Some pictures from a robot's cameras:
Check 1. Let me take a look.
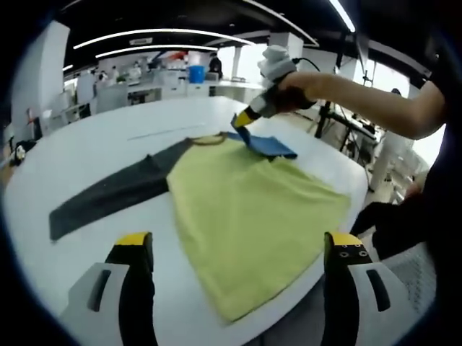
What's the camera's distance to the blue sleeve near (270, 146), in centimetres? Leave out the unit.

46.8

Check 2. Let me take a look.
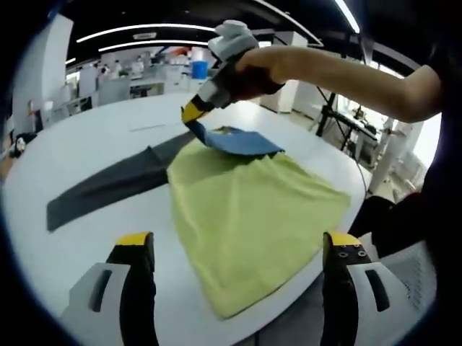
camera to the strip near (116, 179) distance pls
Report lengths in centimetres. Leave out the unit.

23.0

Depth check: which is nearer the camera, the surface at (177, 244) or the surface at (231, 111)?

surface at (177, 244)

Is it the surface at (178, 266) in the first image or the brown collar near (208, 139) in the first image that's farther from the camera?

brown collar near (208, 139) in the first image

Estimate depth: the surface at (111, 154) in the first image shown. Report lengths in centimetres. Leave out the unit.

32.3

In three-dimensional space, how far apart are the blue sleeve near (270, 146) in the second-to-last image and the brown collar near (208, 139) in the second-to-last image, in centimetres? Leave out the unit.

19.2

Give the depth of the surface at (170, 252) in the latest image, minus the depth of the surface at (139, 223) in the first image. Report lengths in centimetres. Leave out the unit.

-3.1

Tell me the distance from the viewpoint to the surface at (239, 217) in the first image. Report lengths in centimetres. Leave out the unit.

24.1

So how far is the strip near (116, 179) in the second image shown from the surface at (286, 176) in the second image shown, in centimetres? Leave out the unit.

36.7

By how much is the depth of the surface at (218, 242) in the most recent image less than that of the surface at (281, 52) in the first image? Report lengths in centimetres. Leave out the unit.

3.4

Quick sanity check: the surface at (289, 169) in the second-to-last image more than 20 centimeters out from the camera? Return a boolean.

True

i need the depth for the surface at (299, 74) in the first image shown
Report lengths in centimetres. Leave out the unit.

22.2

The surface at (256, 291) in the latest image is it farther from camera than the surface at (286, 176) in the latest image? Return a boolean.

False

